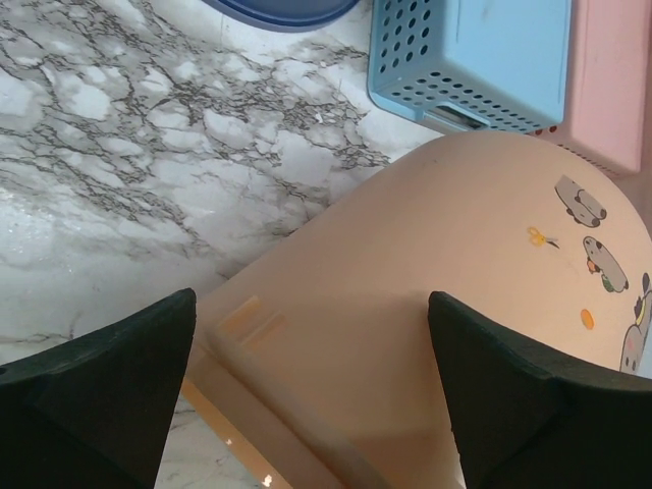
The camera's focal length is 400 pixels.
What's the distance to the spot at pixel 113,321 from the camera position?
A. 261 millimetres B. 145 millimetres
A

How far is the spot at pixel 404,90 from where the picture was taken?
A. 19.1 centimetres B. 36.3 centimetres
B

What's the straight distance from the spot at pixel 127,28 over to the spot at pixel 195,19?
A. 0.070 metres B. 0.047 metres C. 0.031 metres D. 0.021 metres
B

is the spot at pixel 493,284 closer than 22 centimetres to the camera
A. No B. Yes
B

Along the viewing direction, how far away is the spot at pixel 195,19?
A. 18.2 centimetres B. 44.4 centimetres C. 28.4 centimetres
C

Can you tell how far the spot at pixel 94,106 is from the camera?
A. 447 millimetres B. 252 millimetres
B

